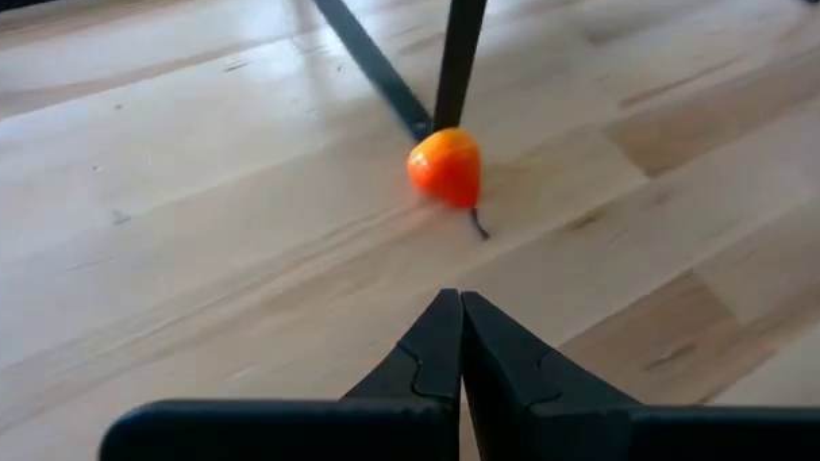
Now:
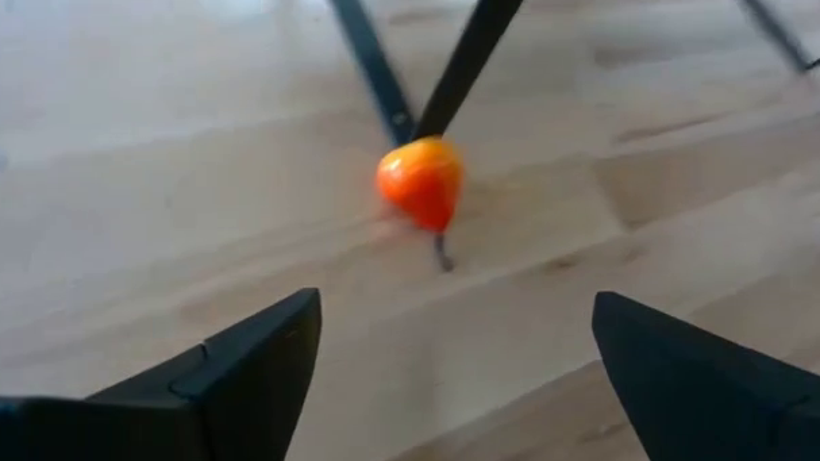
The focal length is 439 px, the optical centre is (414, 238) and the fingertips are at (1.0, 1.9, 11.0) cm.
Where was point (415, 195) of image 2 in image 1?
[443, 178]
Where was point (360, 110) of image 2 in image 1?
[385, 127]
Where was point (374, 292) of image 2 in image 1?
[423, 266]
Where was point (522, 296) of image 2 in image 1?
[558, 251]
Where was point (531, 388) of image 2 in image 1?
[583, 328]
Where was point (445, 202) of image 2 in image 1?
[471, 180]
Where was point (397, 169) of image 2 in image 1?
[422, 160]
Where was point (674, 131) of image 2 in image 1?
[681, 85]
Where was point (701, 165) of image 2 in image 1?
[716, 108]
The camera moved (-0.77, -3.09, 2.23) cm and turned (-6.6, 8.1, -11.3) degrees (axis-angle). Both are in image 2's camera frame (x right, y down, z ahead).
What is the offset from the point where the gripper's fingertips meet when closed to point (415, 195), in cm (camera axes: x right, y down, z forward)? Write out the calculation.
Same point in image 1: (443, 178)
Lens distortion: small
Without the rotation = (443, 178) rotated by (6.6, -8.1, 11.3) degrees = (398, 127)
Parallax in y = 127 − 195 = -68 px
Pixels from centre = 127 − 238 = -111 px
Depth = (focal length × move down − pixels from centre × move ahead) / parallax = (439 × (-3.09) − (-111) × 2.23) / (-68) = (-1356.51 − (-247.53)) / (-68) = -1108.98 / (-68) = 16.3 cm
Right of the camera = (x − centre x) × depth / focal length = (415 − 414) × 16.3 / 439 = 0.0 cm
Down from the camera = (y − centre y) × depth / focal length = (195 − 238) × 16.3 / 439 = -1.6 cm
From the fingertips = (right, down, depth) − fingertips = (0.0, -1.6, 16.3) − (1.0, 1.9, 11.0) = (-1.0, -3.5, 5.3) cm
If I closed now, would that point be between the fingertips? no
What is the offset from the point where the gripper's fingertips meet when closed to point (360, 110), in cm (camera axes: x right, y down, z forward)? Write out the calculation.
Same point in image 1: (385, 127)
Lens distortion: small
Without the rotation = (385, 127) rotated by (6.6, -8.1, 11.3) degrees = (349, 59)
Parallax in y = 59 − 110 = -51 px
Pixels from centre = 59 − 238 = -179 px
Depth = (focal length × move down − pixels from centre × move ahead) / parallax = (439 × (-3.09) − (-179) × 2.23) / (-51) = (-1356.51 − (-399.17)) / (-51) = -957.34 / (-51) = 18.8 cm
Right of the camera = (x − centre x) × depth / focal length = (360 − 414) × 18.8 / 439 = -2.3 cm
Down from the camera = (y − centre y) × depth / focal length = (110 − 238) × 18.8 / 439 = -5.5 cm
From the fingertips = (right, down, depth) − fingertips = (-2.3, -5.5, 18.8) − (1.0, 1.9, 11.0) = (-3.3, -7.4, 7.8) cm
If I closed now, would that point be between the fingertips? no
